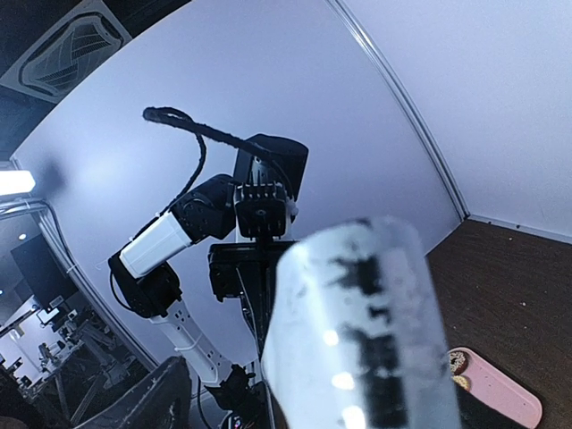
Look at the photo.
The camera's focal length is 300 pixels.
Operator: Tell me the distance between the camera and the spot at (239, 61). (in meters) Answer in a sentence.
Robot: Seen from the camera, the spot at (239, 61) lies at a depth of 0.694 meters.
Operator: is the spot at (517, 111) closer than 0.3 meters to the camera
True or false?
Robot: False
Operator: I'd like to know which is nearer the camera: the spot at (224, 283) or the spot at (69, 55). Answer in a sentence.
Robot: The spot at (224, 283) and the spot at (69, 55) differ in depth, and the closer of them is the spot at (224, 283).
